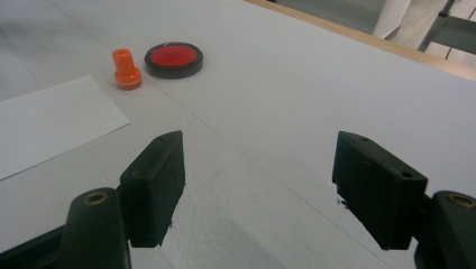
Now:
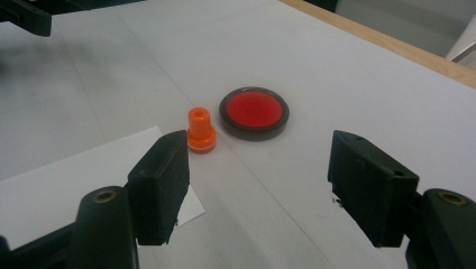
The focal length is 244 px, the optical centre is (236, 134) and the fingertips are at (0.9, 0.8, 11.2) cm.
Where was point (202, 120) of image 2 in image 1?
[125, 57]
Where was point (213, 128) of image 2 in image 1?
[138, 69]
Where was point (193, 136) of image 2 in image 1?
[119, 73]
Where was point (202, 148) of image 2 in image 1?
[129, 83]
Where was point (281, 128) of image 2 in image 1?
[197, 67]
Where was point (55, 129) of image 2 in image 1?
out of view
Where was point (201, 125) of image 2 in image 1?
[124, 62]
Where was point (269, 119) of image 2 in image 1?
[186, 61]
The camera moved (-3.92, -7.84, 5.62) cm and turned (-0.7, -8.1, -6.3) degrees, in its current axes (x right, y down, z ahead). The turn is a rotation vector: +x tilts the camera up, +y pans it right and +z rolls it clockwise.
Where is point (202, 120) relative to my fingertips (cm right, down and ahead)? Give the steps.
Same point in image 1: (125, 57)
Lens distortion: small
Corrected for the turn = (125, 57) rotated by (0.7, 8.1, 6.3) degrees = (173, 48)
Disparity in y = 48 - 120 = -72 px
Pixels from centre = 48 - 134 = -86 px
Depth = (focal length * move down - pixels from centre * move ahead) / disparity = (244 * (-7.84) - (-86) * 5.62) / (-72) = (-1912.96 - (-483.32)) / (-72) = -1429.64 / (-72) = 19.9 cm
Right of the camera = (x - centre x) * depth / focal length = (202 - 236) * 19.9 / 244 = -2.8 cm
Down from the camera = (y - centre y) * depth / focal length = (120 - 134) * 19.9 / 244 = -1.1 cm
From the fingertips = (right, down, depth) - fingertips = (-2.8, -1.1, 19.9) - (0.9, 0.8, 11.2) = (-3.7, -1.9, 8.7) cm
Between the fingers? no
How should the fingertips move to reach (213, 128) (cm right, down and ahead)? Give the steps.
Same point in image 1: (138, 69)
Lens distortion: small
Corrected for the turn = (138, 69) rotated by (0.7, 8.1, 6.3) degrees = (183, 61)
Disparity in y = 61 - 128 = -67 px
Pixels from centre = 61 - 134 = -73 px
Depth = (focal length * move down - pixels from centre * move ahead) / disparity = (244 * (-7.84) - (-73) * 5.62) / (-67) = (-1912.96 - (-410.26)) / (-67) = -1502.7 / (-67) = 22.4 cm
Right of the camera = (x - centre x) * depth / focal length = (213 - 236) * 22.4 / 244 = -2.1 cm
Down from the camera = (y - centre y) * depth / focal length = (128 - 134) * 22.4 / 244 = -0.6 cm
From the fingertips = (right, down, depth) - fingertips = (-2.1, -0.6, 22.4) - (0.9, 0.8, 11.2) = (-3.0, -1.4, 11.2) cm
Between the fingers? no
